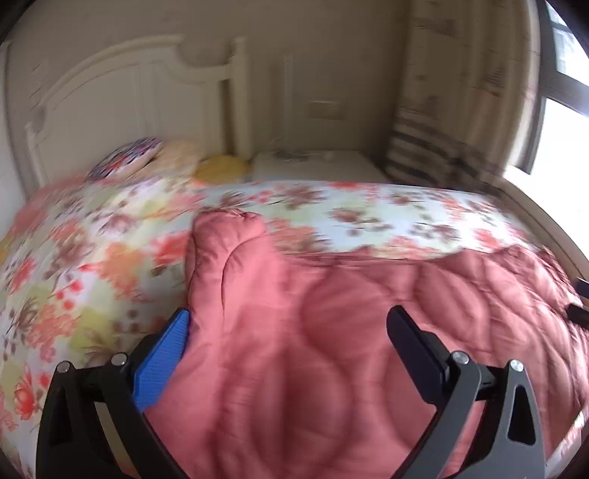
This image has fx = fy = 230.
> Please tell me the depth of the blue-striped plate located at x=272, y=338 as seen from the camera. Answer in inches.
not found
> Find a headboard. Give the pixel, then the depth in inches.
x=131, y=119, 32.3 inches
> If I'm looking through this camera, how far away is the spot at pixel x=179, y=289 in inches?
9.6 inches
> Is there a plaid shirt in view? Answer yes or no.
no
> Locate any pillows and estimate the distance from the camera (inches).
x=139, y=164, 27.2 inches
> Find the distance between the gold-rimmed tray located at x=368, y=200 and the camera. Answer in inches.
gold-rimmed tray not found
